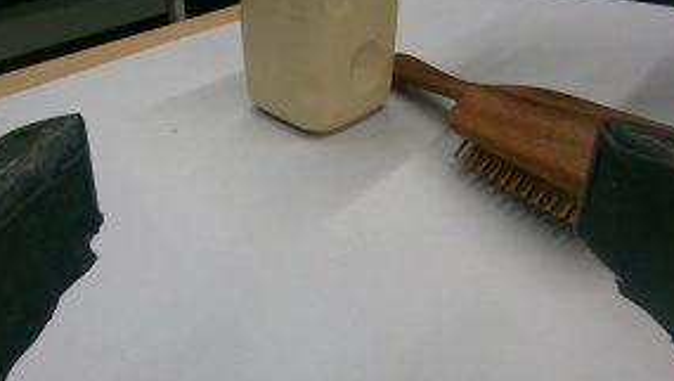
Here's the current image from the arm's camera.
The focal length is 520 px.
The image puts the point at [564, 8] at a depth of 56 cm.
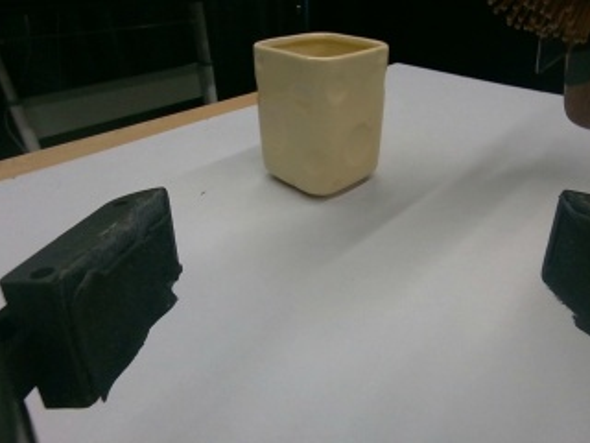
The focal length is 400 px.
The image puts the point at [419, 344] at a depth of 20 cm.
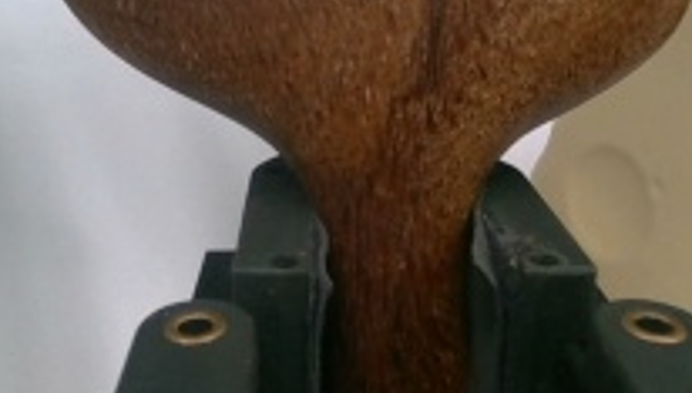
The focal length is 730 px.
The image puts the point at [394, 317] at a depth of 8 cm.
